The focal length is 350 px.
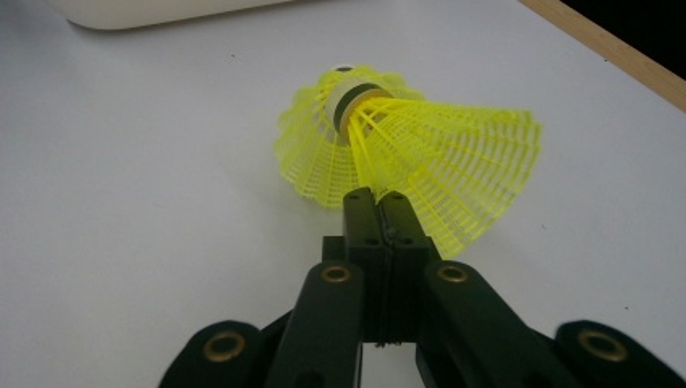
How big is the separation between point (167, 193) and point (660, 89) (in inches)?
15.25

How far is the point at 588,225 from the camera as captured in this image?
7.23 inches

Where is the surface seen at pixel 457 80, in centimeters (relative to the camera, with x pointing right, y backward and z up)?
(7.7, -23.5, 7.6)

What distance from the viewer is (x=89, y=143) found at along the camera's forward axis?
165 millimetres

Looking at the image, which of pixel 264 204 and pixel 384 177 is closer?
pixel 384 177

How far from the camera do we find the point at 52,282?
0.427 feet

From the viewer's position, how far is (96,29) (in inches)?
8.17

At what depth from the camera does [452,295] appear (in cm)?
6.5

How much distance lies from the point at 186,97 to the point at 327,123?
8.5 cm

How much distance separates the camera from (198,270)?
14.1 cm

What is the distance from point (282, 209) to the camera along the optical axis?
162 millimetres

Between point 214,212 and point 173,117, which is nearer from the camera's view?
point 214,212

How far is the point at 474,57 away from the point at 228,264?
8.69 inches

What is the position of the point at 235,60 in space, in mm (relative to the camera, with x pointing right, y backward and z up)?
(-65, -212, 81)

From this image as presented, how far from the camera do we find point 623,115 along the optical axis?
9.55 inches

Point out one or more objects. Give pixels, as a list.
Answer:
- white bin (164, 12)
- wooden strip (615, 55)

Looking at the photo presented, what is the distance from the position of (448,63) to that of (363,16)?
2.88 inches

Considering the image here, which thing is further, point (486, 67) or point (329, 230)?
point (486, 67)
